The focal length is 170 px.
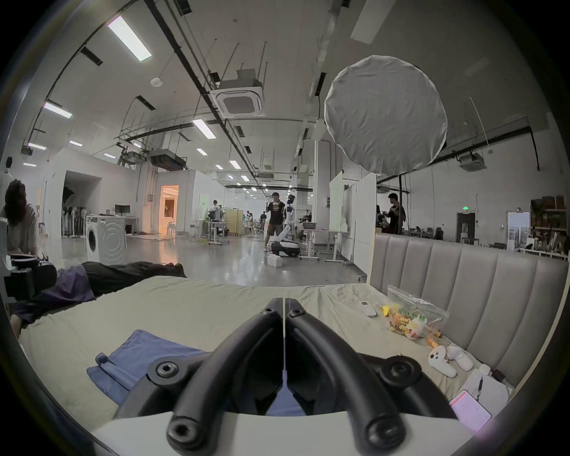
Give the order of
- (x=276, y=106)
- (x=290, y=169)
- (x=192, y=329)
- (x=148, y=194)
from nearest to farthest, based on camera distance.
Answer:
(x=192, y=329) → (x=276, y=106) → (x=148, y=194) → (x=290, y=169)

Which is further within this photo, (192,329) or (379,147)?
(379,147)

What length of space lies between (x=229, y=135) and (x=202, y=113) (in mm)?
1207

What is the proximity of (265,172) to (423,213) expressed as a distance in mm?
7726

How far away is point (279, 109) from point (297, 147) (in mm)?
2017

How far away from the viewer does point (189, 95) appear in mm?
3573

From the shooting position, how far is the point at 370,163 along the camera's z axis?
106.6 centimetres

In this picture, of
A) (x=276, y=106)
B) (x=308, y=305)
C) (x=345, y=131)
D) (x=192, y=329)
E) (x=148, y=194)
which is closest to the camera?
(x=192, y=329)

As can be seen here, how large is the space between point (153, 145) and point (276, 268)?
731.3 centimetres

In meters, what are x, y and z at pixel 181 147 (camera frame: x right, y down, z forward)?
(-4.681, -3.633, 6.116)

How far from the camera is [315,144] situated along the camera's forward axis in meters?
6.01

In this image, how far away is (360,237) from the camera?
3.07 m

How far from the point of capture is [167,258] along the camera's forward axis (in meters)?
3.16

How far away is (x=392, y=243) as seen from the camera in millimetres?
808

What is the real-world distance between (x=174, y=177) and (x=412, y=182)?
1110.4cm

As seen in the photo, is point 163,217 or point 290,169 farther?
point 290,169

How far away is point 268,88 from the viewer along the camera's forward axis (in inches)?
159.21

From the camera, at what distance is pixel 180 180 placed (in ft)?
20.77

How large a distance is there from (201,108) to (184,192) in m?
3.67

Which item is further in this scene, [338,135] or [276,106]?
[276,106]

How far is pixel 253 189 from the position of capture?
7612 millimetres

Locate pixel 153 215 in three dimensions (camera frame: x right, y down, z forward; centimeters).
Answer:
(-592.9, -56.3, 604.2)

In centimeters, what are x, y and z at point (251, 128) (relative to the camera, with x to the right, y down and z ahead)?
(-143.5, -426.3, 628.3)
